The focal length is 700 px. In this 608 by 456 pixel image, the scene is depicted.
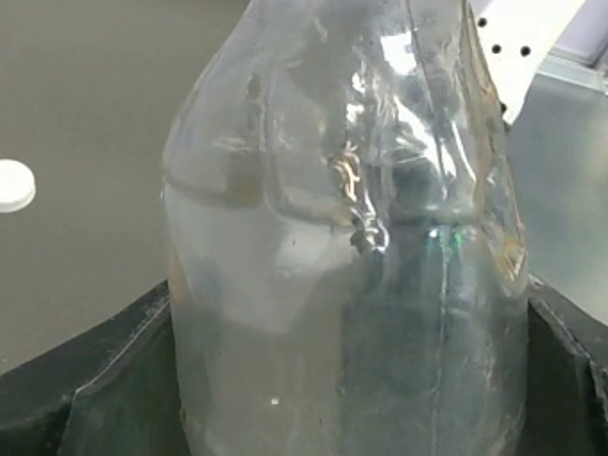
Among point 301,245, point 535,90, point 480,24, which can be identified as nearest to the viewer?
point 301,245

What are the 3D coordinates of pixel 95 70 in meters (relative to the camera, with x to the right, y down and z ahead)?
(-0.182, -0.139, 0.619)

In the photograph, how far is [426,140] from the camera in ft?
0.294

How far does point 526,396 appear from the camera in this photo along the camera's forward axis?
0.114 m

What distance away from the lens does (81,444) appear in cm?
8.1

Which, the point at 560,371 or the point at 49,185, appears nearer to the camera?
the point at 560,371

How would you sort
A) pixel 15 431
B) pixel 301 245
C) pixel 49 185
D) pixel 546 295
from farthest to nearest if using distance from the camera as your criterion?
pixel 49 185 > pixel 546 295 > pixel 301 245 > pixel 15 431

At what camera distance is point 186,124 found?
100 mm

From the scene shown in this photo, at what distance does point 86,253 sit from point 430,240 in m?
0.455

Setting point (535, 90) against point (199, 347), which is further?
point (535, 90)

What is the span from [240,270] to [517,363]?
44 millimetres

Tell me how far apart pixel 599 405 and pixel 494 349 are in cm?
1.7

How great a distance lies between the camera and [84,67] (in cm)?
61.9

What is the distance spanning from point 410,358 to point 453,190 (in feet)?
0.074

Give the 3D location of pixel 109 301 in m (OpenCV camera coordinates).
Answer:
(-0.133, 0.050, 0.493)

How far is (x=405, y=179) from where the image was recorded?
0.290ft

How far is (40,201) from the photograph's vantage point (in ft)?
1.729

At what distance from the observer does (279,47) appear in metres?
0.093

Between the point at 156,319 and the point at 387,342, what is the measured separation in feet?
0.134

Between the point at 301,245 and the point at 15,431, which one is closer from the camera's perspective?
the point at 15,431

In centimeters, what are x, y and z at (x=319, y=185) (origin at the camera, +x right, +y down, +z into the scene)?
(0.2, -0.5, 8.8)

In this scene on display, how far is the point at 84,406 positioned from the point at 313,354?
0.028m

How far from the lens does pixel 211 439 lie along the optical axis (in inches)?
4.10
